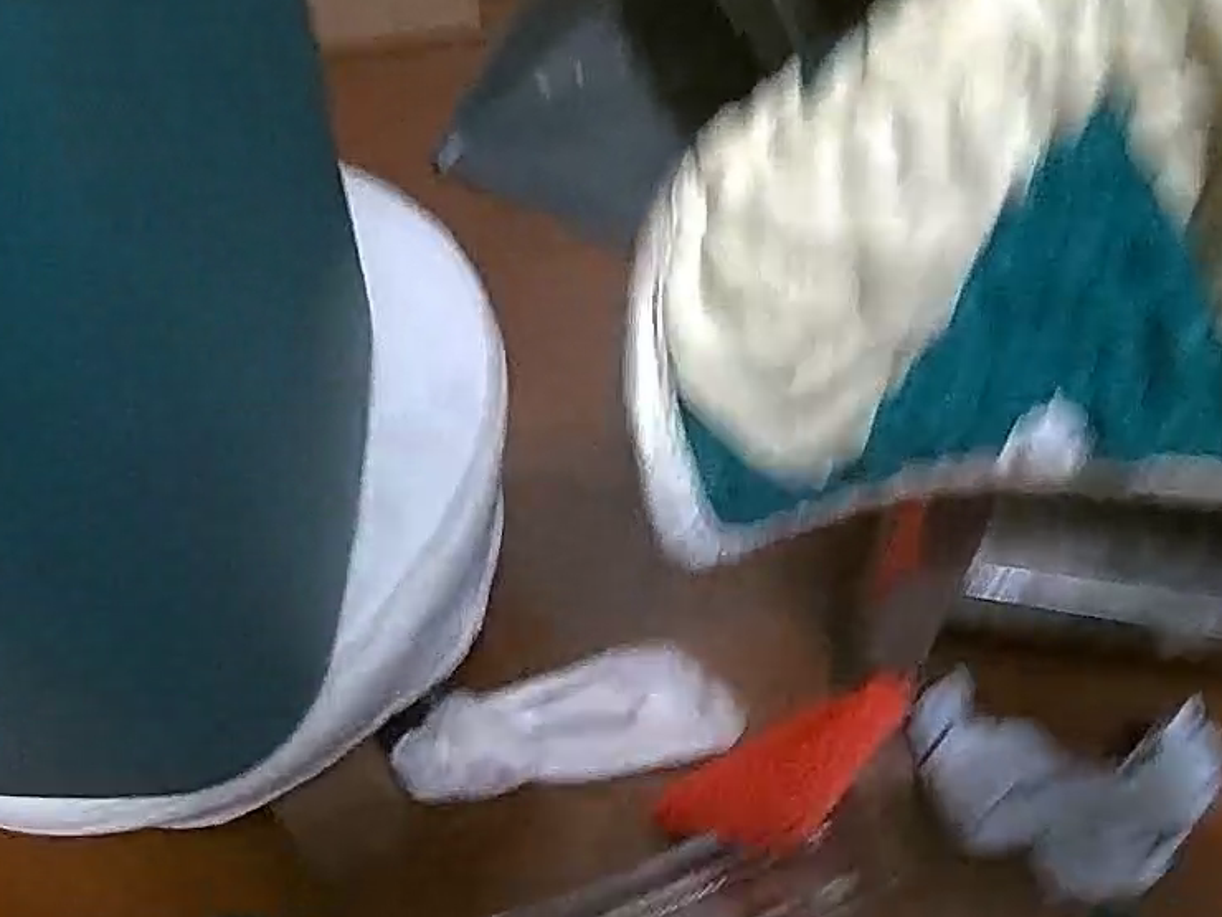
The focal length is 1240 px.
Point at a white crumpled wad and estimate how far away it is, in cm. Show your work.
Location: (568, 722)
Endpoints: (556, 669), (575, 785)
Size in pixels = √((575 − 556)² + (785 − 669)²) = 118 px
Physical size ≈ 5.0 cm
Depth = focal length × physical size ÷ size in pixels = 1240 × 5.0 ÷ 118 = 52.5 cm
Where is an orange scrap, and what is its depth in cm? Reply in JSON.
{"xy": [791, 764], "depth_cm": 47.6}
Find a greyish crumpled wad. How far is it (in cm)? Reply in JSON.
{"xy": [1072, 797], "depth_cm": 49.4}
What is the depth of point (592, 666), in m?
0.527
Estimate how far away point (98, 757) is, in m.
0.301
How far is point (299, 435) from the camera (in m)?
0.302
